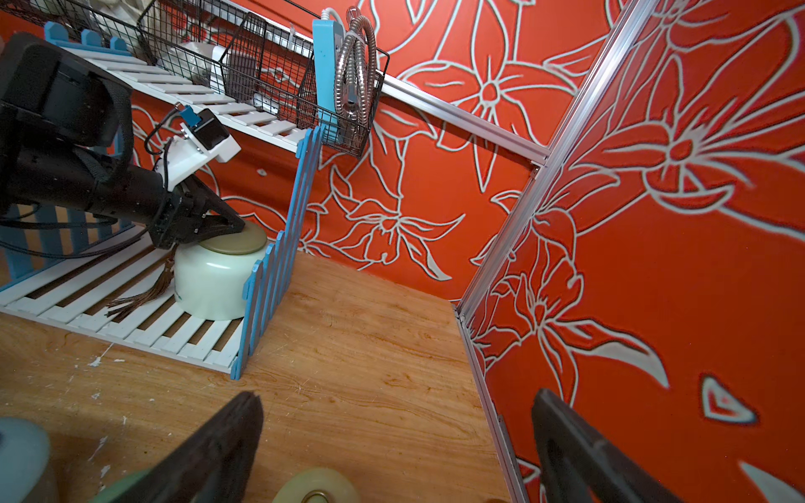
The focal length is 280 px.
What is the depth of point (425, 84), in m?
0.556
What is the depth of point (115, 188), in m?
0.296
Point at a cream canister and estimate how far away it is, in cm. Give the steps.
Location: (213, 283)
Edges: (198, 317), (227, 234)
Apparent size = √((227 - 198)² + (317 - 234)²) = 88 px
Real size ≈ 12.1 cm
Depth = focal length × real size / apparent size = 280 × 12.1 / 88 = 38.5 cm
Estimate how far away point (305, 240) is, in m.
0.699
